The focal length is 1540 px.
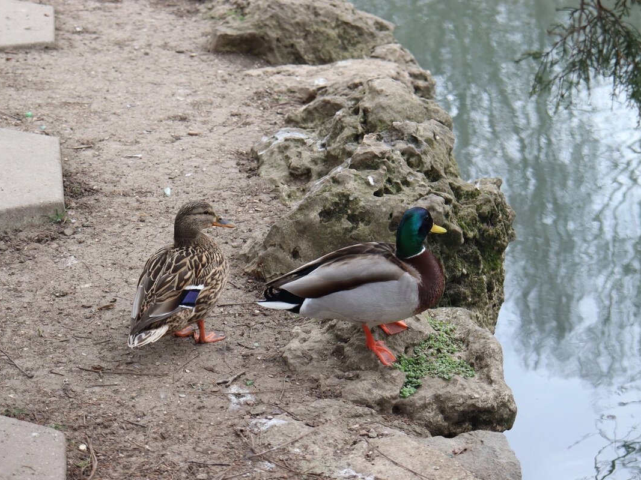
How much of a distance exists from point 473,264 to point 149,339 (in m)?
2.98

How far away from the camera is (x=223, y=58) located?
17.1 meters

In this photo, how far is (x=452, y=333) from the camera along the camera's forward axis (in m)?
8.29

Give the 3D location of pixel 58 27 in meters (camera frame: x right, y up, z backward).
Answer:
(-3.07, 2.49, -18.09)

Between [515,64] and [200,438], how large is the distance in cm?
1423

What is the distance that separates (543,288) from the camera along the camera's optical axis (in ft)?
41.6

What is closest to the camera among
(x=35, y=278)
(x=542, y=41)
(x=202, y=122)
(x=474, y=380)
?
(x=474, y=380)

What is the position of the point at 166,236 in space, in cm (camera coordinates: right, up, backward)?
(-104, 2, -1043)

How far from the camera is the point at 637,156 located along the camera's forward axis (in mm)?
16156

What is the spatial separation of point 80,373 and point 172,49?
1031 cm

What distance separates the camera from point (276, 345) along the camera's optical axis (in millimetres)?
8384

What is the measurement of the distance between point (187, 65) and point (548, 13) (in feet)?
25.2

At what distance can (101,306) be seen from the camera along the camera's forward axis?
8.80m

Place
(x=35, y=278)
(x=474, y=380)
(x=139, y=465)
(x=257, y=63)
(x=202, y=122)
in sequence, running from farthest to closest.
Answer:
(x=257, y=63) → (x=202, y=122) → (x=35, y=278) → (x=474, y=380) → (x=139, y=465)

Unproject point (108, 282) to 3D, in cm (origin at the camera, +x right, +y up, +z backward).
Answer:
(-128, -26, -931)

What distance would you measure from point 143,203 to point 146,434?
460 cm

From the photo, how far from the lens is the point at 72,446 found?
6.55m

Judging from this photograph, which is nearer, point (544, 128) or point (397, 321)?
point (397, 321)

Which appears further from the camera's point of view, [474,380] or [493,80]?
[493,80]

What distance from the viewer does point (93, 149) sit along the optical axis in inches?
498

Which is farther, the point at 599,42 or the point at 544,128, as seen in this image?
the point at 544,128

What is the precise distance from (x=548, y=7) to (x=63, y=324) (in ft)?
51.0

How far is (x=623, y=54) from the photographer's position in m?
14.0
